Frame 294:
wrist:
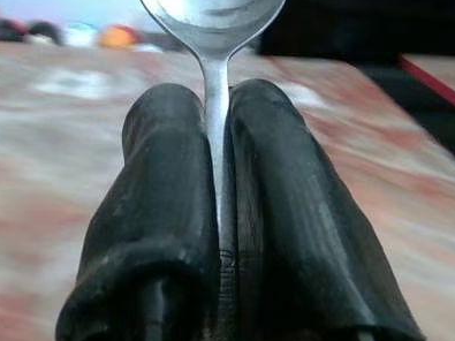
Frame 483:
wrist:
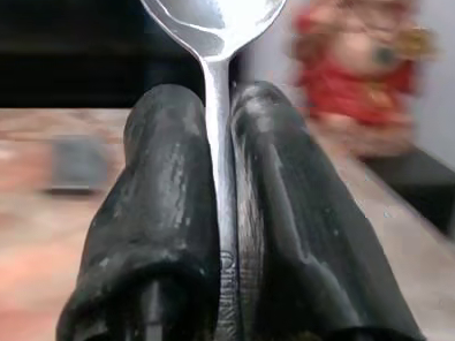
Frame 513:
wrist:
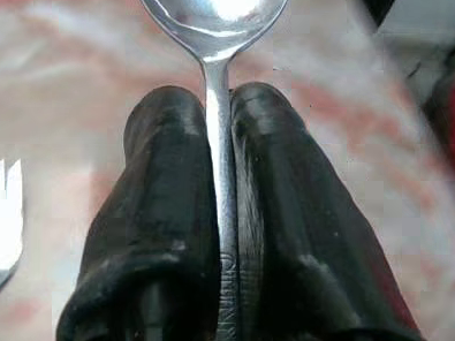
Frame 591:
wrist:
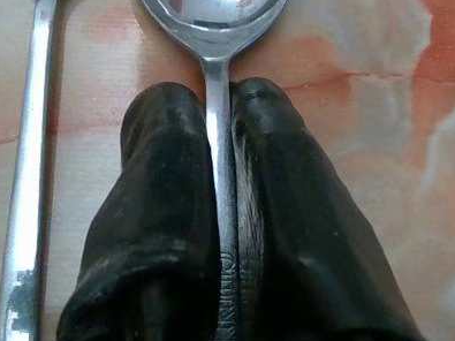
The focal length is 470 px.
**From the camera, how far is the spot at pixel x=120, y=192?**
The distance between the camera and the spot at pixel x=120, y=192 comes out to 7.8 cm.

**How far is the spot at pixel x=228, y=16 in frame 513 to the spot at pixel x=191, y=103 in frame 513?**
The distance from the spot at pixel x=228, y=16 in frame 513 to the spot at pixel x=191, y=103 in frame 513 is 3.3 cm.

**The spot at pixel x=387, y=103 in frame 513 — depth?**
The z-distance from the camera to the spot at pixel x=387, y=103 in frame 513 is 30.8 cm.

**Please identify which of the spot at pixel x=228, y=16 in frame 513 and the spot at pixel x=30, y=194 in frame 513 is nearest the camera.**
Out of the spot at pixel x=228, y=16 in frame 513 and the spot at pixel x=30, y=194 in frame 513, closest to the camera is the spot at pixel x=228, y=16 in frame 513.

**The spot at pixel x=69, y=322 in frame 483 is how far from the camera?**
The spot at pixel x=69, y=322 in frame 483 is at a depth of 6.7 cm.

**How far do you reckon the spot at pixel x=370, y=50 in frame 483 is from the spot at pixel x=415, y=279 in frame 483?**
From the spot at pixel x=370, y=50 in frame 483 to the spot at pixel x=415, y=279 in frame 483 it is 73.4 cm.

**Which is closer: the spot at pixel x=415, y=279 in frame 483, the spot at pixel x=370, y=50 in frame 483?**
Of the two, the spot at pixel x=415, y=279 in frame 483 and the spot at pixel x=370, y=50 in frame 483, the one nearest the camera is the spot at pixel x=415, y=279 in frame 483.

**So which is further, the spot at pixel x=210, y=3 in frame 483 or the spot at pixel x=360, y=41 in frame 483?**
Looking at the spot at pixel x=210, y=3 in frame 483 and the spot at pixel x=360, y=41 in frame 483, the one further back is the spot at pixel x=360, y=41 in frame 483.

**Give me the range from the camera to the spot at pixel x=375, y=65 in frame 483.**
The depth of the spot at pixel x=375, y=65 in frame 483 is 103.2 cm.

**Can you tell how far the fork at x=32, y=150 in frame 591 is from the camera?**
The fork at x=32, y=150 in frame 591 is at a depth of 9.2 cm.

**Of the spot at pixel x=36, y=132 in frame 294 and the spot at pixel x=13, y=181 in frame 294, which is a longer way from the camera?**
As for the spot at pixel x=36, y=132 in frame 294 and the spot at pixel x=13, y=181 in frame 294, the farther away is the spot at pixel x=36, y=132 in frame 294.

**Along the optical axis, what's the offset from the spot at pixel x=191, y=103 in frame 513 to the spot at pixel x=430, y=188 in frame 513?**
The depth offset of the spot at pixel x=430, y=188 in frame 513 relative to the spot at pixel x=191, y=103 in frame 513 is 18.0 cm.

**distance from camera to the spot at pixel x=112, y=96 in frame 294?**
As far as I can tell, the spot at pixel x=112, y=96 in frame 294 is 58.6 cm from the camera.

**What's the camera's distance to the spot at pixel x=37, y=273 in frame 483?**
The depth of the spot at pixel x=37, y=273 in frame 483 is 36.1 cm.

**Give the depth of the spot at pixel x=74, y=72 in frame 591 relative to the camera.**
Seen from the camera, the spot at pixel x=74, y=72 in frame 591 lies at a depth of 10.1 cm.

